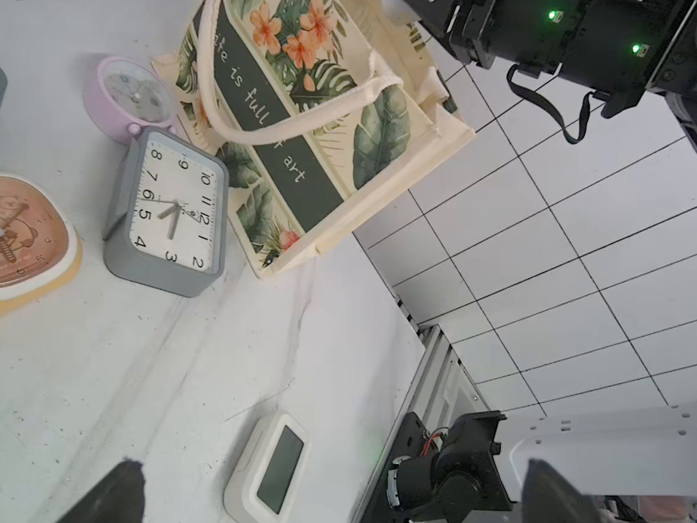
**Question:** How distant is the canvas bag seen at <306, 85> from the gripper fingertips? Measure in centimetres. Use a full sentence.
**Answer:** The gap between the jaw tips and the canvas bag seen at <306, 85> is about 35.2cm.

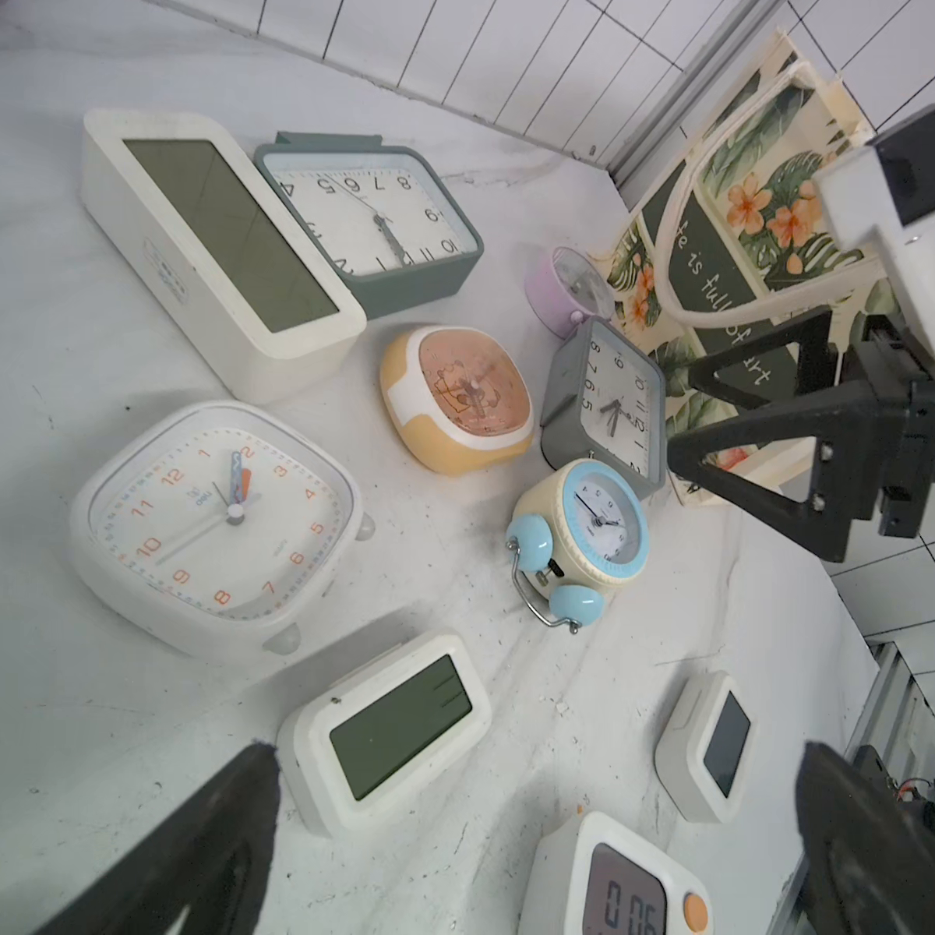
**Question:** How distant is the small white digital clock seen at <389, 741> from the gripper fingertips? Measure in centimetres. Use a full sentence.
**Answer:** The gap between the jaw tips and the small white digital clock seen at <389, 741> is about 15.3cm.

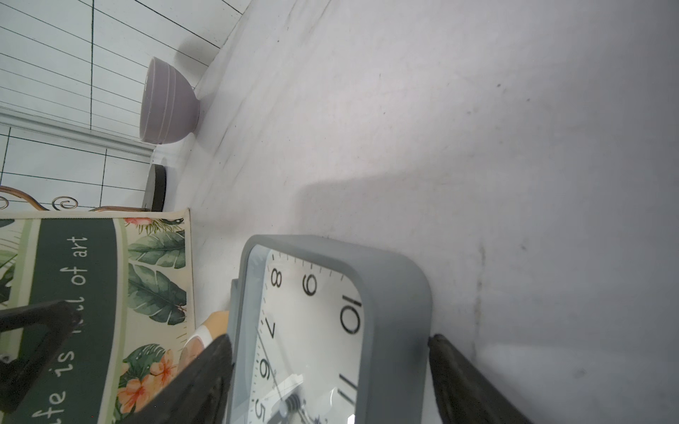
**Question:** How distant is the leaf-printed bag seen at <73, 294> from the gripper fingertips? Measure in centimetres. Use a full sentence.
**Answer:** The gap between the jaw tips and the leaf-printed bag seen at <73, 294> is about 29.4cm.

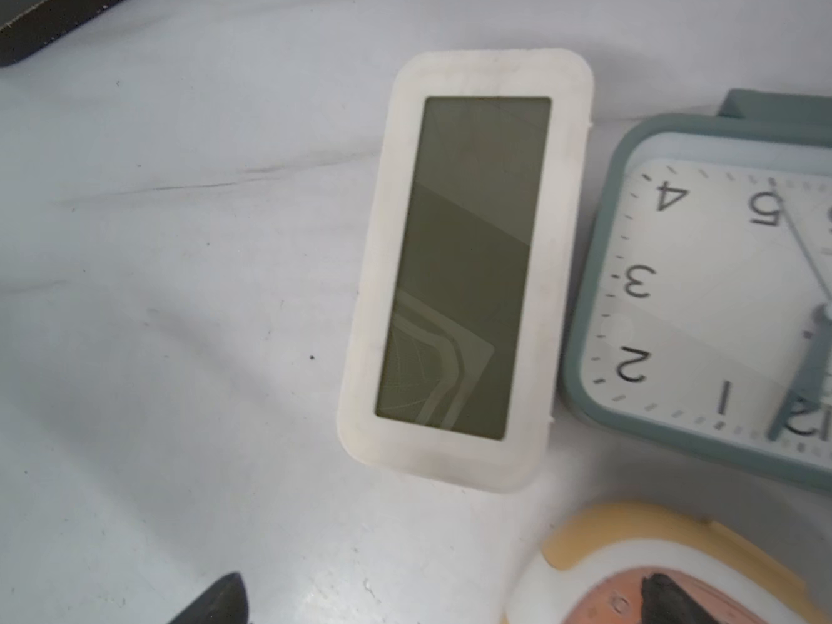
**Question:** How distant is the white digital clock seen at <463, 268> from the gripper fingertips? Measure in centimetres. Use a full sentence.
**Answer:** The gap between the jaw tips and the white digital clock seen at <463, 268> is about 9.3cm.

